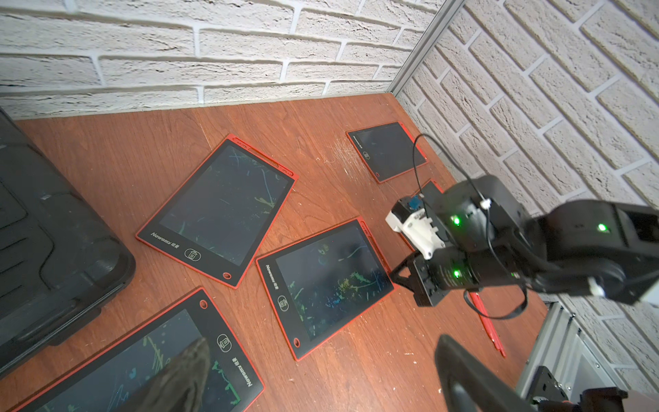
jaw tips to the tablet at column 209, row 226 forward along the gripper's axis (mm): 230
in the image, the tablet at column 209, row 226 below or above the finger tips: above
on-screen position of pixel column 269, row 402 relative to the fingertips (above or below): below
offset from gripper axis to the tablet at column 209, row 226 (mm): 169 to the left / 83 down
